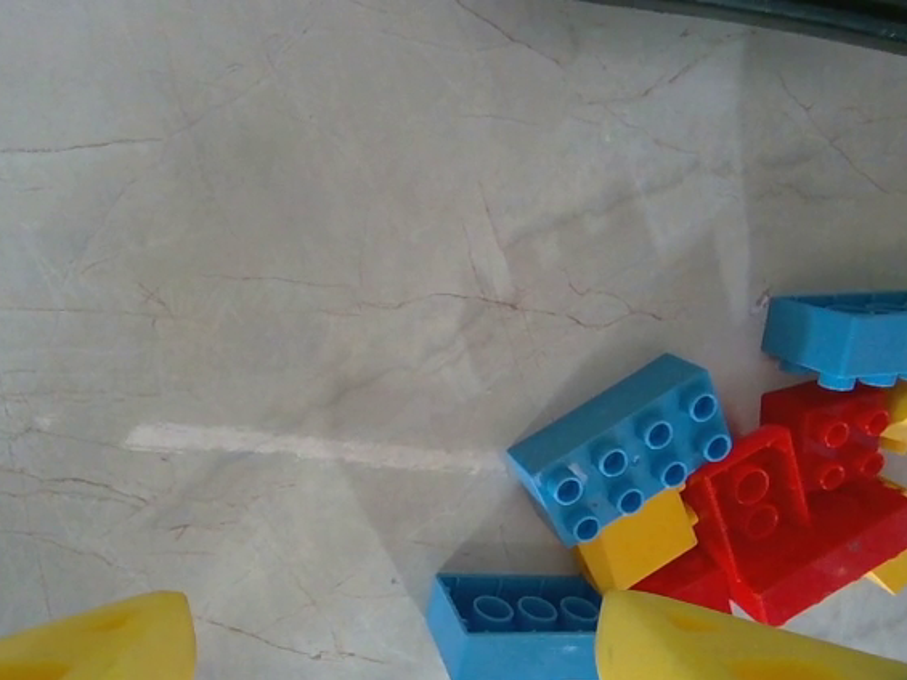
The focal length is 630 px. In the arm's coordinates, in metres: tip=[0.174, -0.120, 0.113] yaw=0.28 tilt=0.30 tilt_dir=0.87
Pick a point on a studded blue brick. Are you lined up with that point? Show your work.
Studded blue brick: at (840, 337)
Spot straight below the gripper: (306, 414)
Error right in the image ≈ 0.155 m
Error up in the image ≈ 0.022 m
Image right, in the arm's axes = (cos(yaw), sin(yaw)) = (cos(0.28), sin(0.28)) = (0.961, 0.276)
Image up, in the arm's axes = (-sin(yaw), cos(yaw)) = (-0.276, 0.961)
Move = error right × image right + error up × image up = 0.155 × (0.961, 0.276) + 0.022 × (-0.276, 0.961) = (0.143, 0.064) m
New position = tip + move = (0.174, -0.120) + (0.143, 0.064) = (0.317, -0.056) m
Distance to move = √(0.143² + 0.064²) = 0.157 m
Lined up (within 0.02 m)? 0.157 ≥ 0.02, so no
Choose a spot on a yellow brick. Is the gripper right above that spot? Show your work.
Yellow brick: at (644, 541)
Spot straight below the gripper: (306, 414)
Error right in the image ≈ 0.108 m
Error up in the image ≈ -0.048 m
Image right, in the arm's axes = (cos(yaw), sin(yaw)) = (cos(0.28), sin(0.28)) = (0.961, 0.276)
Image up, in the arm's axes = (-sin(yaw), cos(yaw)) = (-0.276, 0.961)
Move = error right × image right + error up × image up = 0.108 × (0.961, 0.276) + (-0.048) × (-0.276, 0.961) = (0.117, -0.016) m
New position = tip + move = (0.174, -0.120) + (0.117, -0.016) = (0.291, -0.136) m
Distance to move = √(0.117² + (-0.016)²) = 0.118 m
Lined up (within 0.02 m)? 0.118 ≥ 0.02, so no
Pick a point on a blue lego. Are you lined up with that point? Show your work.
Blue lego: at (630, 445)
Spot straight below the gripper: (306, 414)
Error right in the image ≈ 0.095 m
Error up in the image ≈ -0.011 m
Image right, in the arm's axes = (cos(yaw), sin(yaw)) = (cos(0.28), sin(0.28)) = (0.961, 0.276)
Image up, in the arm's axes = (-sin(yaw), cos(yaw)) = (-0.276, 0.961)
Move = error right × image right + error up × image up = 0.095 × (0.961, 0.276) + (-0.011) × (-0.276, 0.961) = (0.094, 0.016) m
New position = tip + move = (0.174, -0.120) + (0.094, 0.016) = (0.268, -0.104) m
Distance to move = √(0.094² + 0.016²) = 0.095 m
Lined up (within 0.02 m)? 0.095 ≥ 0.02, so no
